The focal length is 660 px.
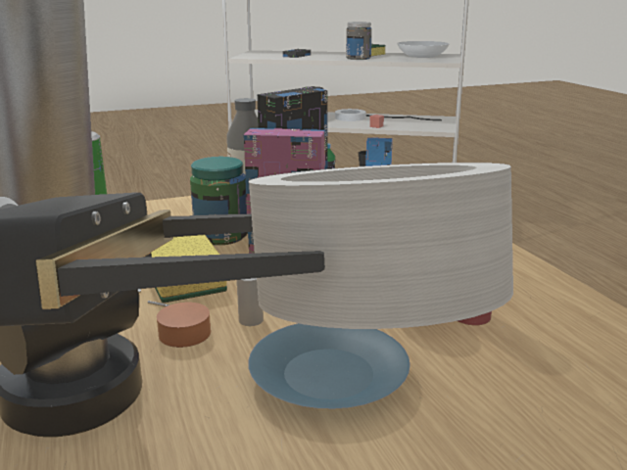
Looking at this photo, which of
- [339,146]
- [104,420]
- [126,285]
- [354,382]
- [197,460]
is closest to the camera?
[126,285]

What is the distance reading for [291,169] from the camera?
77.6cm

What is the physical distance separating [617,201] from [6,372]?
3.011 meters

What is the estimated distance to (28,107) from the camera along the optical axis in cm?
41.9

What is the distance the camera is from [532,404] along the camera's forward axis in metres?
0.543

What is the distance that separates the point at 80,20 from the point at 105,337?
0.810ft

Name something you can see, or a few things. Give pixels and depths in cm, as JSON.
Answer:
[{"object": "jar", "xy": [218, 192], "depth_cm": 83.5}, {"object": "cylinder", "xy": [249, 303], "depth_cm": 65.7}]

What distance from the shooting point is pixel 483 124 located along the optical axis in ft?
15.063

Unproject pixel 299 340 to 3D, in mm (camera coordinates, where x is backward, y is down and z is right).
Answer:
(-620, 100, -13)

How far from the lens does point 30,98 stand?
0.417m

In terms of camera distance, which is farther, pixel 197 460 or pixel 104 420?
pixel 104 420

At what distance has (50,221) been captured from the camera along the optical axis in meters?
0.219

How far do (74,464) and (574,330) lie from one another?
47.6 centimetres

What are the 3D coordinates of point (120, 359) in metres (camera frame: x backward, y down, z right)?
(-0.545, 0.104, -0.161)

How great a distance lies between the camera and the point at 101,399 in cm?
50.9

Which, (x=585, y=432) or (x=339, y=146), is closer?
(x=585, y=432)

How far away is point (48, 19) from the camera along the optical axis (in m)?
0.401
